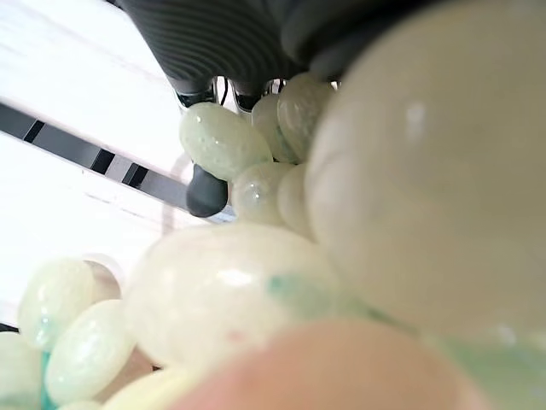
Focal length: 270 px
Looking through the camera, point (108, 349) is about 78 millimeters away.
Point (116, 387) has a depth from the camera of 80 millimeters.
Looking through the camera, point (258, 275) is about 69 millimeters away.
